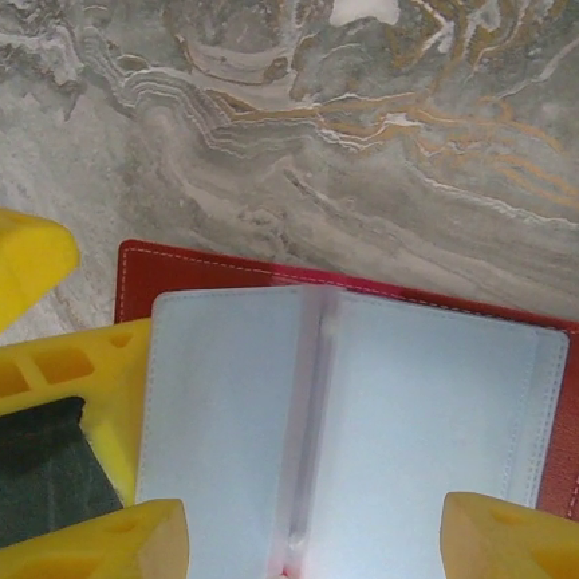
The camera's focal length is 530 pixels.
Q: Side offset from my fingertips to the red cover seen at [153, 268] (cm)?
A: Left: 6.0 centimetres.
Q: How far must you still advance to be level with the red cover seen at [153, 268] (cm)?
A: 11.9 centimetres.
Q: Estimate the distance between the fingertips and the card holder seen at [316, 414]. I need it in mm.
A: 69 millimetres.
